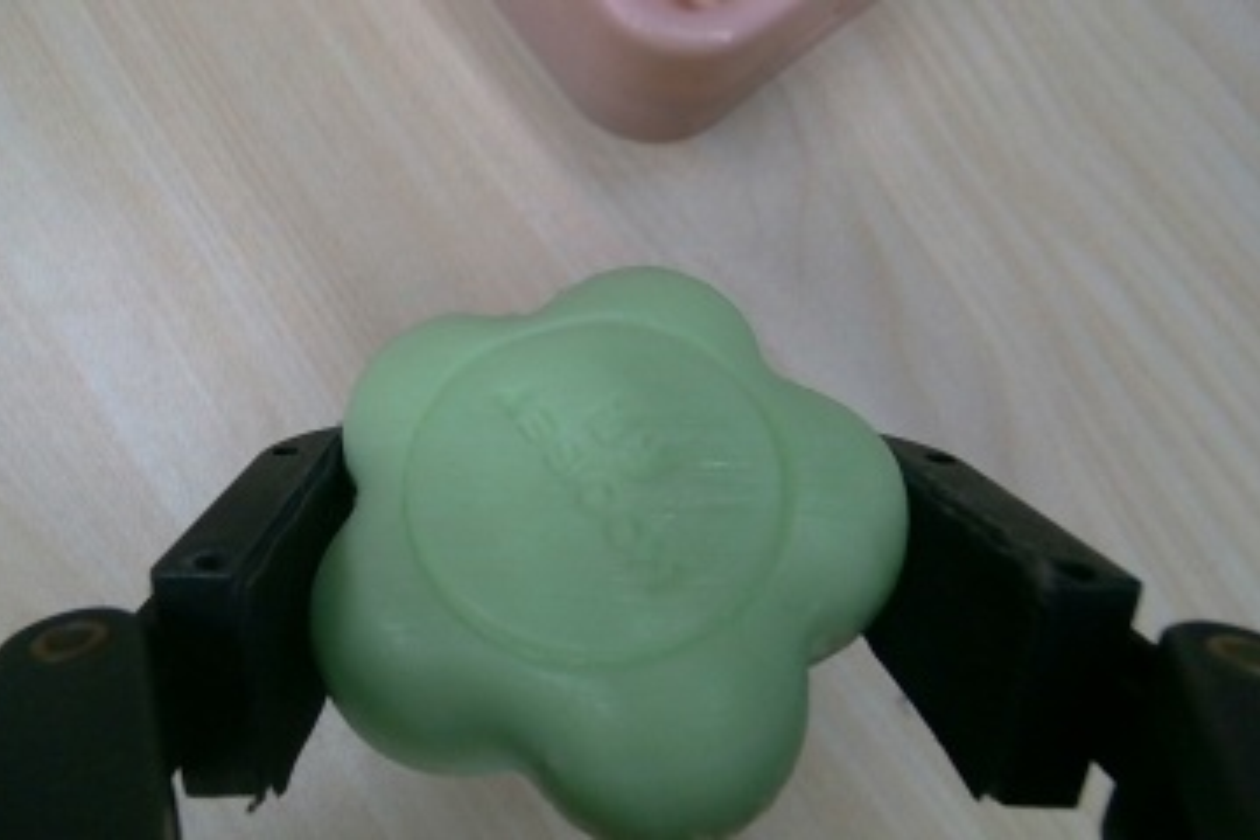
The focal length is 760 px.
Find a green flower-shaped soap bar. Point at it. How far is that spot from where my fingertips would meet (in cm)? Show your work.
Where the fingertips would meet: at (583, 463), depth ≈ 11.2 cm
Green flower-shaped soap bar: at (621, 544), depth ≈ 6.9 cm
Ahead = object depth - fingertip depth = 6.9 - 11.2 = -4.3 cm
Right of the fingertips ≈ 0.0 cm
Down from the fingertips ≈ 0.5 cm
Total distance = √(ahead² + right² + down²) = √((-4.3)² + 0.0² + 0.5²) = 4.3 cm
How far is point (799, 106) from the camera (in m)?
0.160
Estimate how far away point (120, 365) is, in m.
0.152
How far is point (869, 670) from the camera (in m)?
0.158
